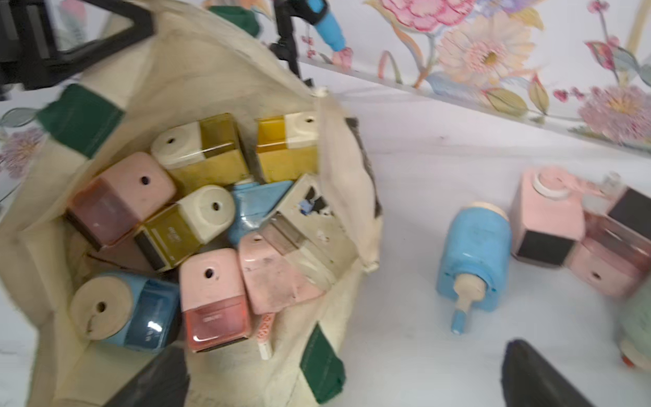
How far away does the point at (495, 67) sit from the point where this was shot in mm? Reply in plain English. The camera is 485 mm from the point at (495, 67).
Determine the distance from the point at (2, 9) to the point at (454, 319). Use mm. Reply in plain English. ~379 mm
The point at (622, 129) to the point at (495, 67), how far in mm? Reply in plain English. About 180 mm apart.
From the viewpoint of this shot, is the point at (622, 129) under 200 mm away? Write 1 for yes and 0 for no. 0
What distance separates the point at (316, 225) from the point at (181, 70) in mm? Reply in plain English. Roughly 173 mm in a straight line.
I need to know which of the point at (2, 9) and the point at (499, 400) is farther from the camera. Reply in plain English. Probably the point at (499, 400).
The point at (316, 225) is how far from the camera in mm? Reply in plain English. The point at (316, 225) sits about 293 mm away.
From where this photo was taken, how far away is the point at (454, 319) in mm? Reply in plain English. Close to 337 mm.
